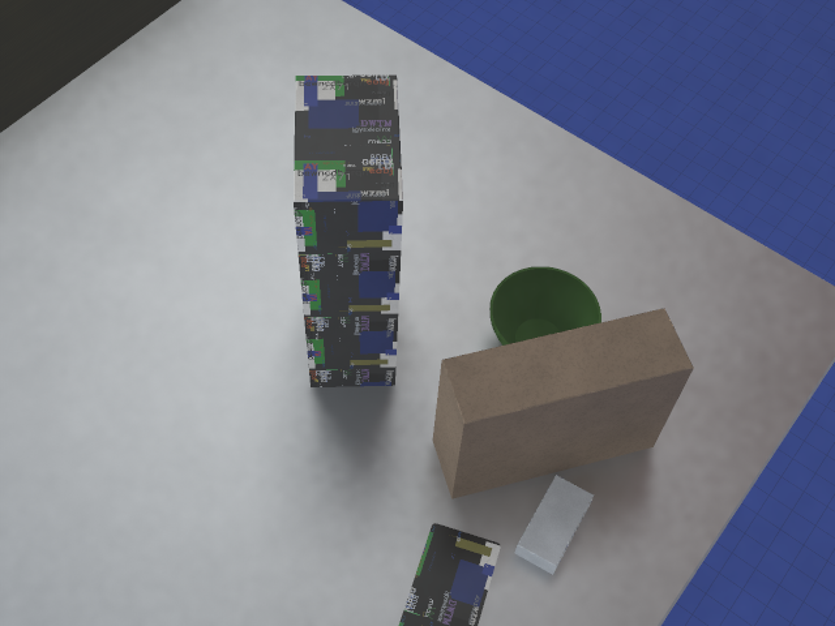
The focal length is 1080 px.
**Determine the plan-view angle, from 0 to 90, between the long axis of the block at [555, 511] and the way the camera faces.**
27 deg

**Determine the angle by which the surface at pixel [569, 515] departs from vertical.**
90 deg

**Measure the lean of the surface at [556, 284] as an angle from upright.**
24 deg

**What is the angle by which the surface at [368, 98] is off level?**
0 deg

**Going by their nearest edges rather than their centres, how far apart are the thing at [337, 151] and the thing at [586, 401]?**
6 centimetres

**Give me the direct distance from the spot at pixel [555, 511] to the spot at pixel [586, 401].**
11 centimetres

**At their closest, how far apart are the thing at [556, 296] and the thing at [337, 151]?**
8 centimetres

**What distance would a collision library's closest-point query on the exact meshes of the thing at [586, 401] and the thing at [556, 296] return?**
2 centimetres

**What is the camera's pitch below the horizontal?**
57 deg

